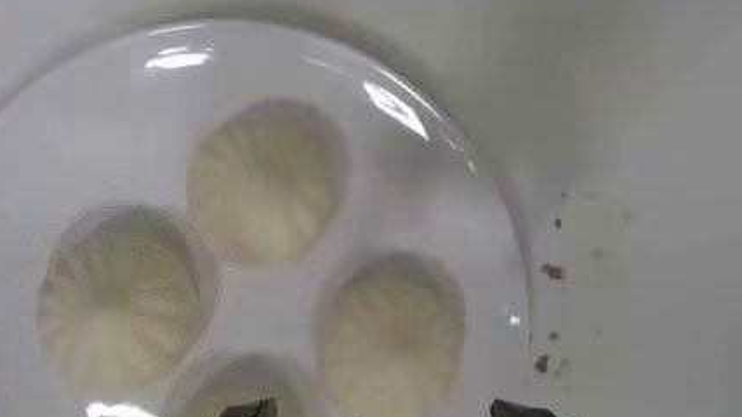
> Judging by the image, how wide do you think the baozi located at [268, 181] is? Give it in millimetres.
92 millimetres
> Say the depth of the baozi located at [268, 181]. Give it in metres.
0.309 metres
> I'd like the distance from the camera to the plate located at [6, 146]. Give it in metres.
0.276 metres
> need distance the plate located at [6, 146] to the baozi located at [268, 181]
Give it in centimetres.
12.8 centimetres
